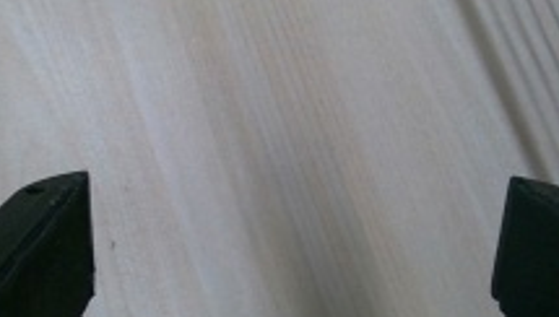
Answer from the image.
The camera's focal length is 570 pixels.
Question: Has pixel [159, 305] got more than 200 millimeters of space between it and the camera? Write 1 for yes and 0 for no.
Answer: 0

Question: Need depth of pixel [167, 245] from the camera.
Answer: 165 millimeters from the camera.

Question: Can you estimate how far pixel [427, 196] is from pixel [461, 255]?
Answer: Around 19 millimeters, point to point.

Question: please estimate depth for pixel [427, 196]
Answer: Roughly 163 millimeters.

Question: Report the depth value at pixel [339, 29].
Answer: 171 millimeters.

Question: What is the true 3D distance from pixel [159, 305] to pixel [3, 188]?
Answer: It comes to 62 millimeters.

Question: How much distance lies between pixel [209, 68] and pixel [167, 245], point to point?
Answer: 55 millimeters

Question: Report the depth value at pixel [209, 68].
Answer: Around 172 millimeters.

